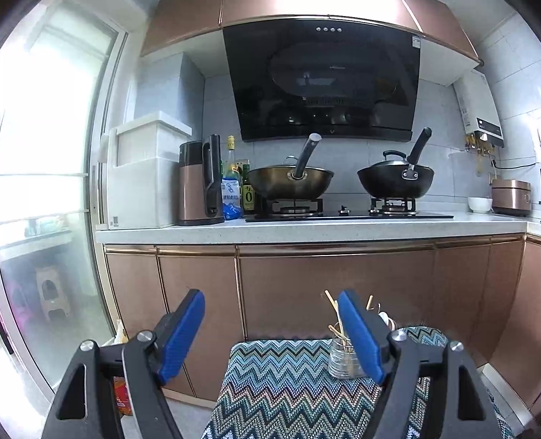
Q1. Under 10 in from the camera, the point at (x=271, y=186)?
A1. No

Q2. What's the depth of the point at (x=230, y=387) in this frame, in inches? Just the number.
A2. 15

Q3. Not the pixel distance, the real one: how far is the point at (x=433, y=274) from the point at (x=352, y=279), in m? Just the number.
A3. 0.27

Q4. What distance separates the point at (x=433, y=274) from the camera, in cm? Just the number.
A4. 51

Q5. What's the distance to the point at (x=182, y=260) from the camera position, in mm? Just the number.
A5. 591

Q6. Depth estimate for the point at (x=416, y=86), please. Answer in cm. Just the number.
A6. 73

